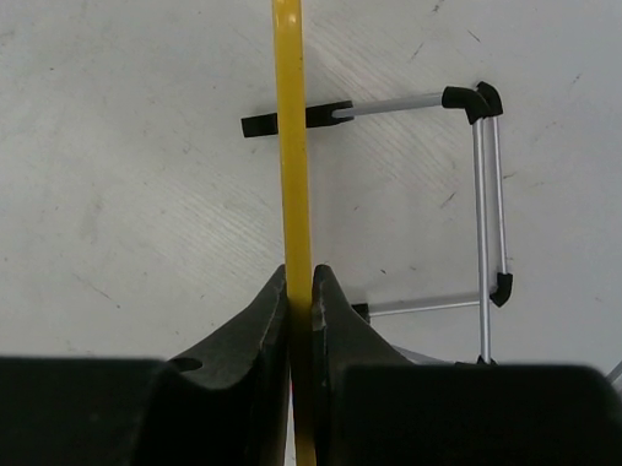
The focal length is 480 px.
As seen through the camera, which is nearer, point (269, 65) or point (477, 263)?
point (269, 65)

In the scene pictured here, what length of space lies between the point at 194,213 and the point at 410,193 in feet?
0.51

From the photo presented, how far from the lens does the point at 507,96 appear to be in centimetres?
31.9

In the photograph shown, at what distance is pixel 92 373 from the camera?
0.04 metres

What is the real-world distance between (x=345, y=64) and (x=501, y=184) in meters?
0.14

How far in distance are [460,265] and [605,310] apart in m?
0.12

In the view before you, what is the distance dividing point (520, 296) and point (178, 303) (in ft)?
0.84

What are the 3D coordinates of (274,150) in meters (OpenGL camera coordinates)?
(-0.026, 0.058, -0.336)

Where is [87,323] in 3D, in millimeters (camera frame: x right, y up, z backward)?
(-172, -69, -376)

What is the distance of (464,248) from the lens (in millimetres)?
346

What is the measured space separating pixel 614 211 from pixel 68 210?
15.56 inches

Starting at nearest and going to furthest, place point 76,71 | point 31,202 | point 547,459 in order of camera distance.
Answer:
1. point 547,459
2. point 76,71
3. point 31,202

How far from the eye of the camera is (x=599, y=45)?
0.31m

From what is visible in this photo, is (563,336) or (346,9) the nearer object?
(346,9)

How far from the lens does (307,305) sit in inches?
4.46

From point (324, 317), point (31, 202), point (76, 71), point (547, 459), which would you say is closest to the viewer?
point (547, 459)

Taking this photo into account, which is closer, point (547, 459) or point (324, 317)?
point (547, 459)

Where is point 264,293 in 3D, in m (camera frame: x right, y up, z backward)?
(-0.011, -0.014, -0.116)

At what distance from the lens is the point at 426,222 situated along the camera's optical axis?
34.3 centimetres

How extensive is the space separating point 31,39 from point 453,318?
14.06 inches

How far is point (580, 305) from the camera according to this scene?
35.3 cm

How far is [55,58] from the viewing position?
1.076 feet

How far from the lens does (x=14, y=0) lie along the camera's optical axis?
1.050 feet
